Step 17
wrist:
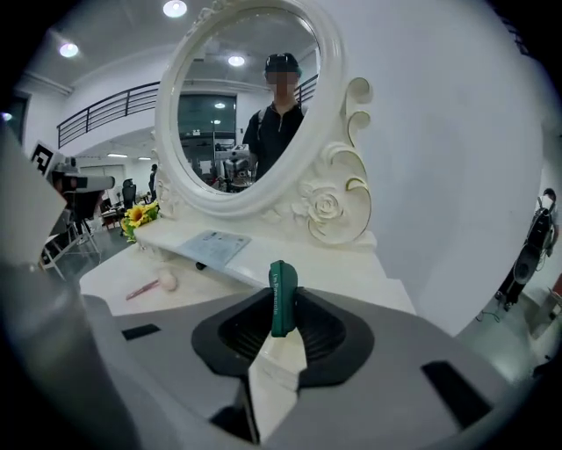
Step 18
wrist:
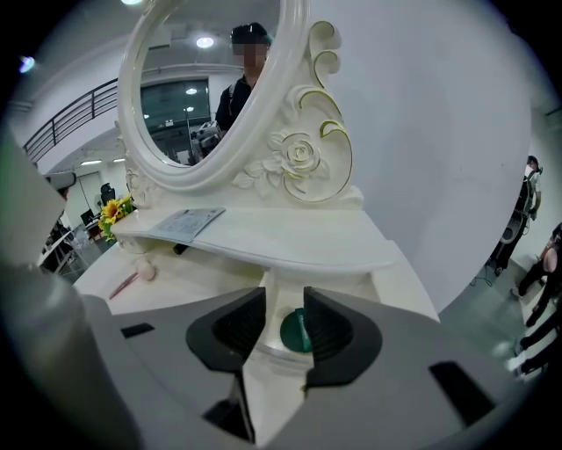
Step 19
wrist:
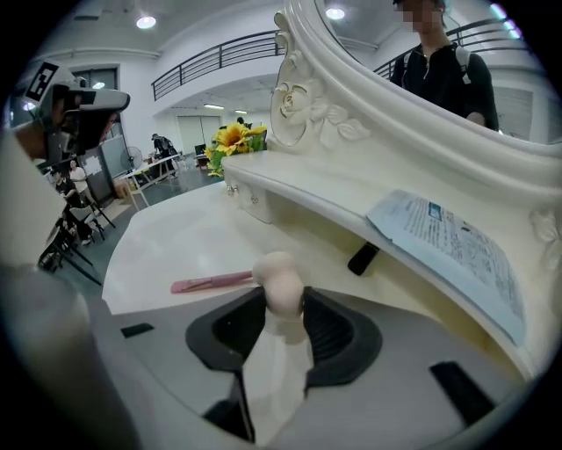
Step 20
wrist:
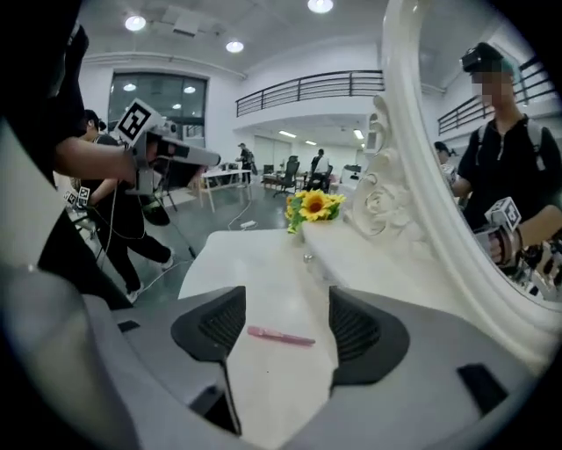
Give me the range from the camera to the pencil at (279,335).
About 17.4 cm from the camera.
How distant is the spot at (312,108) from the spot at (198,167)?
Roughly 424.2 cm in a straight line.
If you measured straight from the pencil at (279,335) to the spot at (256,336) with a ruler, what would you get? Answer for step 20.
It's about 3.7 cm.
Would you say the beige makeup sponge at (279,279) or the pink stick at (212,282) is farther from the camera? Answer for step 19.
the pink stick
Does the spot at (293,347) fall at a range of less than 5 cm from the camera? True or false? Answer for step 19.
false
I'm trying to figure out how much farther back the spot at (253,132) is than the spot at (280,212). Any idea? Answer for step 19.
7.1 cm, approximately.
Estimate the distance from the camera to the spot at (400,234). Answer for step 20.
Looks like 19.5 cm.
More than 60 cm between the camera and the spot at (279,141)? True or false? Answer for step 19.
false
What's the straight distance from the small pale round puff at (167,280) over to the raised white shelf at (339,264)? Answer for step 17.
Somewhere around 38.7 cm.
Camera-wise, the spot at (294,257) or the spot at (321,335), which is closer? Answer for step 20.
Pretty sure it's the spot at (321,335).
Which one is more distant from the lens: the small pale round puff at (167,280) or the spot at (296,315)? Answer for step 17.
The small pale round puff at (167,280) is deeper.
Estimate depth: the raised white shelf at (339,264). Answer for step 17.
Approximately 23.0 cm.
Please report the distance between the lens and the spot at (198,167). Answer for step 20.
About 20.0 cm.
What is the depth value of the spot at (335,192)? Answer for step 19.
The depth is 10.8 cm.
